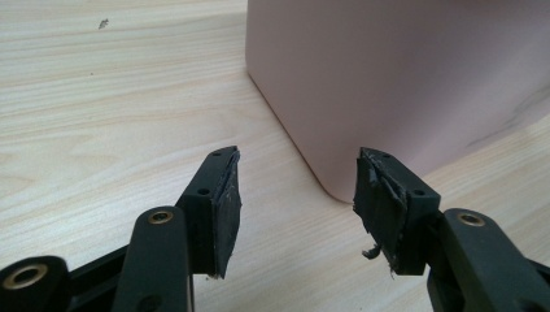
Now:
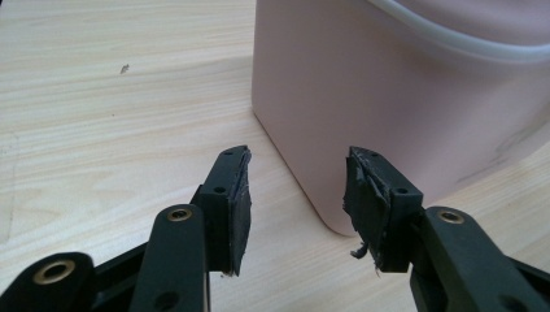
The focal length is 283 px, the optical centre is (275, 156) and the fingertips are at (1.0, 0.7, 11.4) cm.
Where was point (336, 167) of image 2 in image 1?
[338, 138]
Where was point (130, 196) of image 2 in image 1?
[113, 162]
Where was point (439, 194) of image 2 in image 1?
[444, 160]
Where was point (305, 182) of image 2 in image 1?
[304, 148]
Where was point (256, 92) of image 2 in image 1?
[250, 53]
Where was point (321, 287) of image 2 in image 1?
[321, 256]
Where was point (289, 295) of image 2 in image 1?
[288, 264]
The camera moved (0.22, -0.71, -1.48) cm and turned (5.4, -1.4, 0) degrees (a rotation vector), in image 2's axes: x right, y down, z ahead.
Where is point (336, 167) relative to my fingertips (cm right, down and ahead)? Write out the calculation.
Match in image 1: (338, 138)
Lens distortion: small
Corrected for the turn = (338, 138) rotated by (-5.4, 1.4, 0) degrees = (345, 165)
Shift in x = 345 - 336 = 9 px, too small to triangulate
Estimated depth ≈ 15.2 cm
Right of the camera = (x - centre x) × depth / focal length = (336 - 275) × 15.2 / 283 = 3.3 cm
Down from the camera = (y - centre y) × depth / focal length = (167 - 156) × 15.2 / 283 = 0.6 cm
From the fingertips = (right, down, depth) - fingertips = (3.3, 0.6, 15.2) - (1.0, 0.7, 11.4) = (2.3, -0.1, 3.8) cm
Between the fingers? no
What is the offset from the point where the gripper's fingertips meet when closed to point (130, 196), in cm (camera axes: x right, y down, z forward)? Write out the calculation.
Match in image 1: (113, 162)
Lens distortion: small
Corrected for the turn = (113, 162) rotated by (-5.4, 1.4, 0) degrees = (121, 189)
Shift in x = 121 - 130 = -9 px, too small to triangulate
Estimated depth ≈ 18.0 cm
Right of the camera = (x - centre x) × depth / focal length = (130 - 275) × 18.0 / 283 = -9.2 cm
Down from the camera = (y - centre y) × depth / focal length = (196 - 156) × 18.0 / 283 = 2.5 cm
From the fingertips = (right, down, depth) - fingertips = (-9.2, 2.5, 18.0) - (1.0, 0.7, 11.4) = (-10.2, 1.8, 6.6) cm
Between the fingers? no
